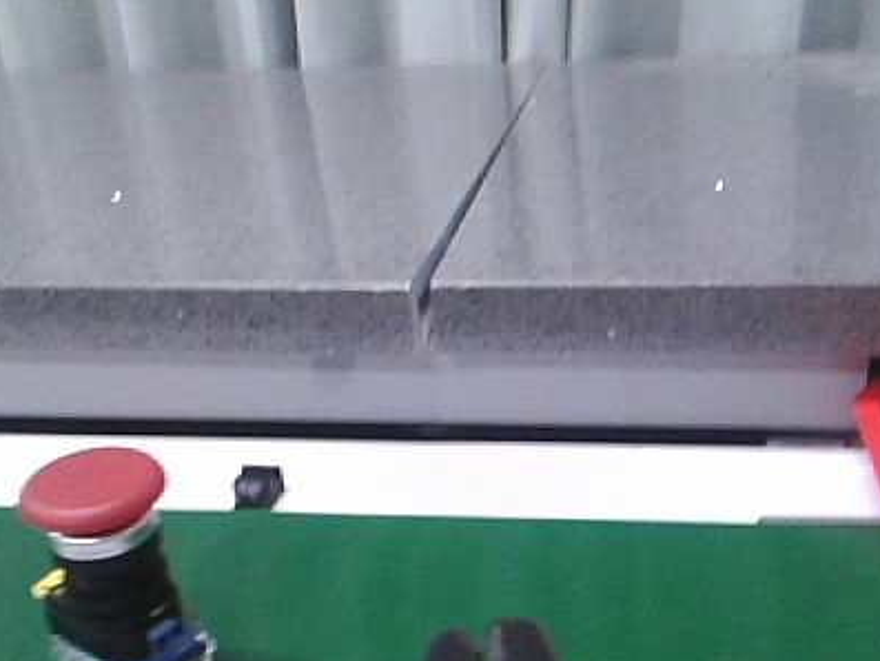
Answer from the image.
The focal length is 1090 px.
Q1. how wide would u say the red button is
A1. 0.035 m

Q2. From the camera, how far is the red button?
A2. 0.280 m

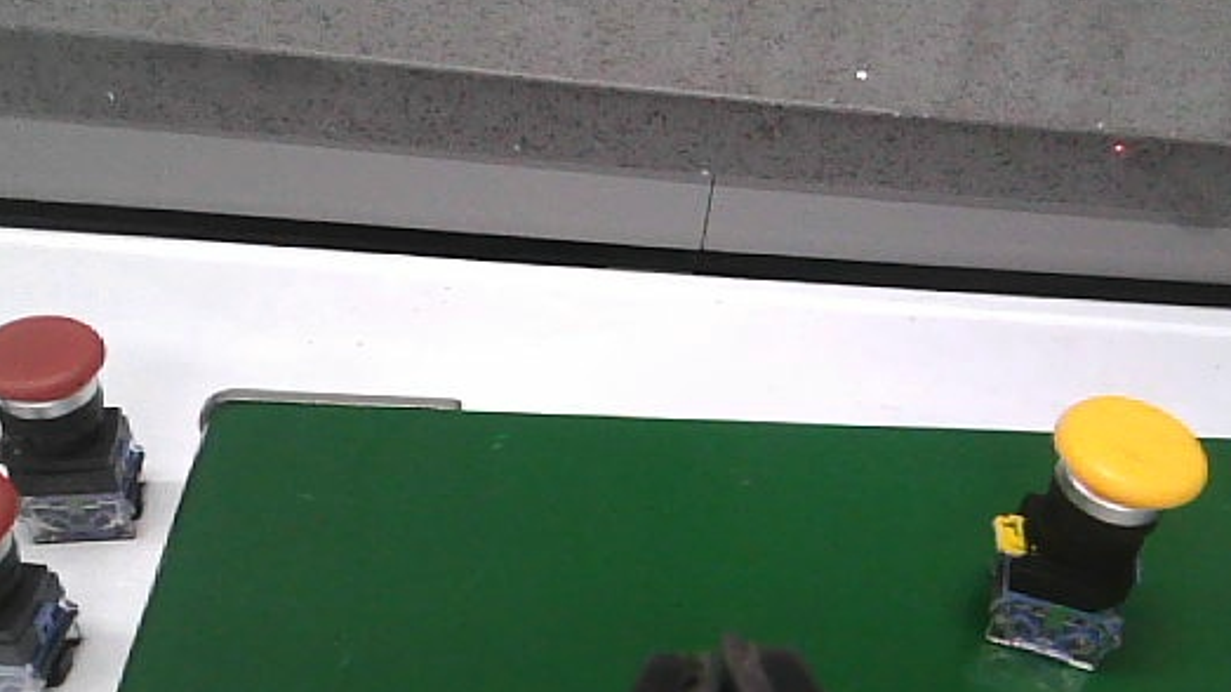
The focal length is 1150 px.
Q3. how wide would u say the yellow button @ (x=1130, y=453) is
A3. 0.039 m

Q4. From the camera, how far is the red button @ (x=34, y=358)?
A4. 0.358 m

